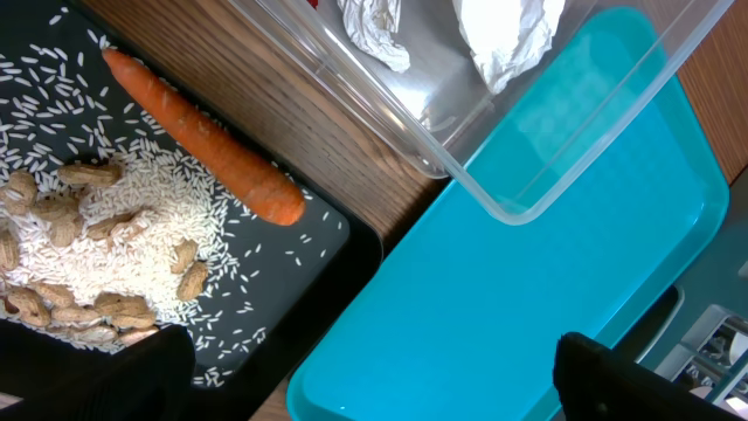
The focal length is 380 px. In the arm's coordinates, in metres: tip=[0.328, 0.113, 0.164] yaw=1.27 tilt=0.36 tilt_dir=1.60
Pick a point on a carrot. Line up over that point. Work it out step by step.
Carrot: at (250, 177)
Going straight down, the gripper lands at: (291, 190)
Offset right in the image: about -0.022 m
Offset up in the image: about 0.010 m
Image right, in the arm's axes = (cos(yaw), sin(yaw)) = (cos(1.27), sin(1.27)) = (0.296, 0.955)
Image up, in the arm's axes = (-sin(yaw), cos(yaw)) = (-0.955, 0.296)
Move = offset right * image right + offset up * image up = -0.022 * (0.296, 0.955) + 0.010 * (-0.955, 0.296) = (-0.016, -0.018) m
New position = tip + move = (0.328, 0.113) + (-0.016, -0.018) = (0.312, 0.095) m
Length of the move = sqrt((-0.016)^2 + (-0.018)^2) = 0.024 m
Lined up before moving (within 0.02 m)? 0.024 >= 0.02, so no
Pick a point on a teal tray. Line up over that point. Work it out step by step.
Teal tray: at (435, 351)
Going straight down, the gripper lands at: (291, 190)
Offset right in the image: about 0.121 m
Offset up in the image: about -0.169 m
Image right, in the arm's axes = (cos(yaw), sin(yaw)) = (cos(1.27), sin(1.27)) = (0.296, 0.955)
Image up, in the arm's axes = (-sin(yaw), cos(yaw)) = (-0.955, 0.296)
Move = offset right * image right + offset up * image up = 0.121 * (0.296, 0.955) + (-0.169) * (-0.955, 0.296) = (0.197, 0.066) m
New position = tip + move = (0.328, 0.113) + (0.197, 0.066) = (0.525, 0.179) m
Length of the move = sqrt(0.197^2 + 0.066^2) = 0.208 m
Lined up before moving (within 0.02 m)? 0.208 >= 0.02, so no
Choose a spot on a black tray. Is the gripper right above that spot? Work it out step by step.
Black tray: at (48, 361)
Going straight down, the gripper lands at: (291, 190)
Offset right in the image: about -0.149 m
Offset up in the image: about -0.101 m
Image right, in the arm's axes = (cos(yaw), sin(yaw)) = (cos(1.27), sin(1.27)) = (0.296, 0.955)
Image up, in the arm's axes = (-sin(yaw), cos(yaw)) = (-0.955, 0.296)
Move = offset right * image right + offset up * image up = -0.149 * (0.296, 0.955) + (-0.101) * (-0.955, 0.296) = (0.052, -0.172) m
New position = tip + move = (0.328, 0.113) + (0.052, -0.172) = (0.380, -0.059) m
Length of the move = sqrt(0.052^2 + (-0.172)^2) = 0.180 m
Lined up (within 0.02 m)? 0.180 >= 0.02, so no
